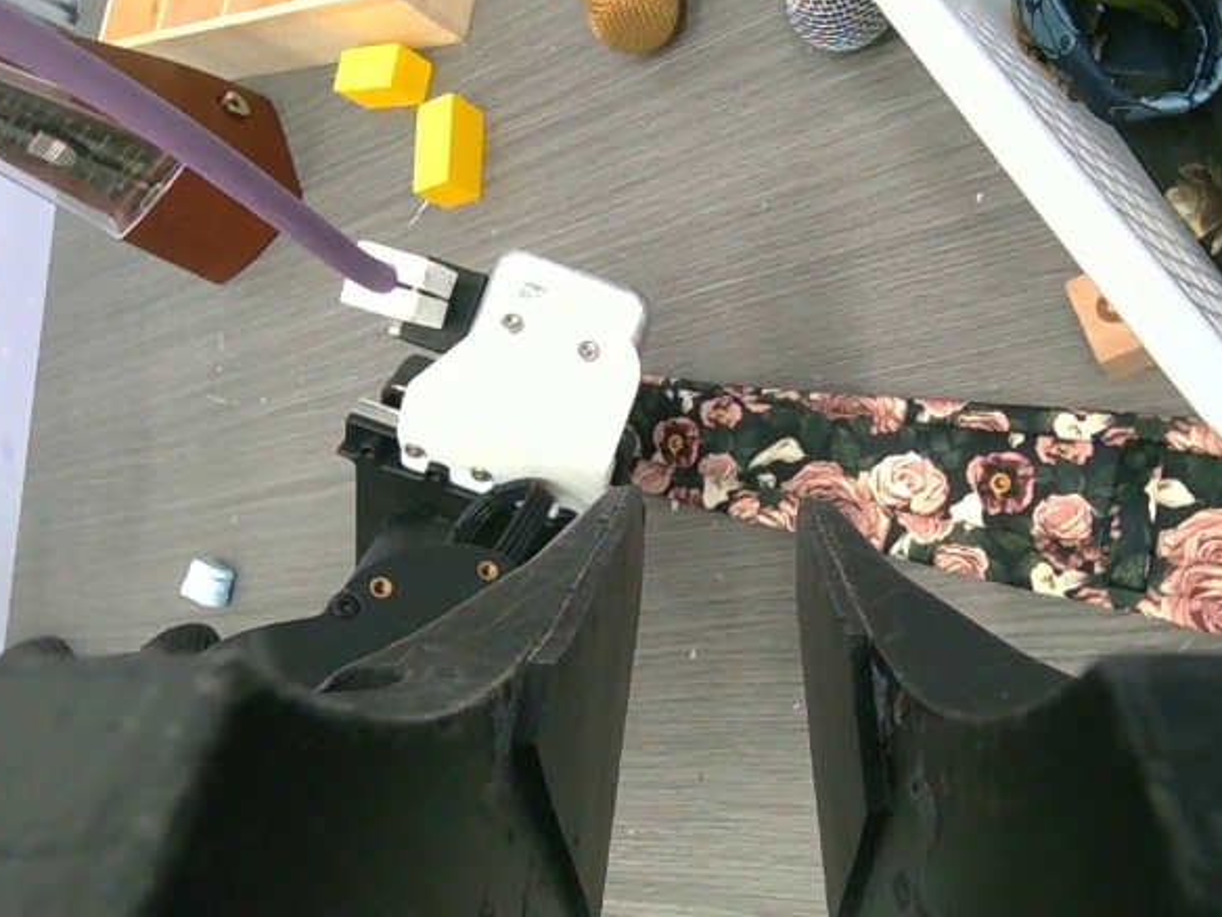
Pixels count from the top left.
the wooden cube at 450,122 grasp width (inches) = 1.3
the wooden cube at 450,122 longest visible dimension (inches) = 2.3
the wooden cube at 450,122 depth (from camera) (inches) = 18.2
